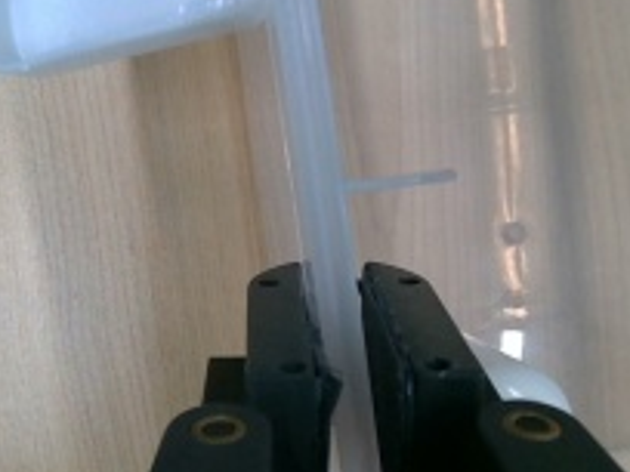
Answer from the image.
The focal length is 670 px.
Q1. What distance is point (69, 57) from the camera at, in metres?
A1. 0.10 metres

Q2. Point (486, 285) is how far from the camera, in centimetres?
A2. 19 centimetres

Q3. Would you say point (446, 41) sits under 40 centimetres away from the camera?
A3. yes

